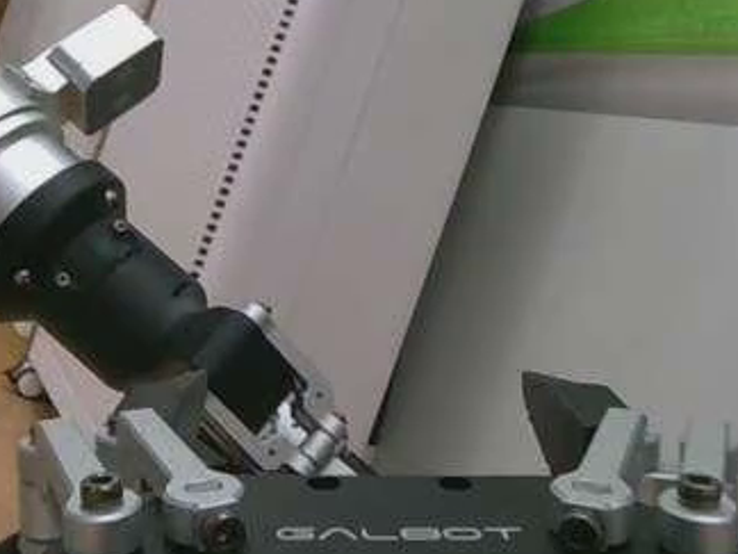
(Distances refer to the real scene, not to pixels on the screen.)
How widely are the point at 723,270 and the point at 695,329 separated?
0.236 ft

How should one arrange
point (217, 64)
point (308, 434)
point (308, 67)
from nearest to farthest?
point (308, 434) < point (308, 67) < point (217, 64)

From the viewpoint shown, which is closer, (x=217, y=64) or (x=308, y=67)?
(x=308, y=67)

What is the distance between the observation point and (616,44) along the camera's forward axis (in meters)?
1.214

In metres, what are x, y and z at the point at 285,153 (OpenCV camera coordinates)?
(-0.092, -0.135, 0.961)

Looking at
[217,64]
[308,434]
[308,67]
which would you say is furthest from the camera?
[217,64]

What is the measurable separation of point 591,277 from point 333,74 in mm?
432

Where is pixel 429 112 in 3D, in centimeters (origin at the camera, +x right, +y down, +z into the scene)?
(7.0, -19.5, 104.7)

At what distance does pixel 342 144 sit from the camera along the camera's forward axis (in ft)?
3.262

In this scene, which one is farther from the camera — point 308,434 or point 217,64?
point 217,64

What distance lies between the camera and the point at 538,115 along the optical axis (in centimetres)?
130.7

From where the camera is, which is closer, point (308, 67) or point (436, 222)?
point (308, 67)

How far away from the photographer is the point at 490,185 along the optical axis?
1.355 m

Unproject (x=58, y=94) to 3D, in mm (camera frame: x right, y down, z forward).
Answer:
(-119, -70, 331)

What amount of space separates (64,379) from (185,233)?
0.358 m

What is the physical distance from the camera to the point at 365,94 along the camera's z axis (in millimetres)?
996

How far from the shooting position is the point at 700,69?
1.088 meters

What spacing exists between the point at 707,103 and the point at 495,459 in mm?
527

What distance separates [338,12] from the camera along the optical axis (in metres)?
0.953

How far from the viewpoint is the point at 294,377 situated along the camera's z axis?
300 millimetres

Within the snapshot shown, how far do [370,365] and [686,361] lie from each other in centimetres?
35.8

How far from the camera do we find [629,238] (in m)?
1.120

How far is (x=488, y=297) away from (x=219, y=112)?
1.625 ft
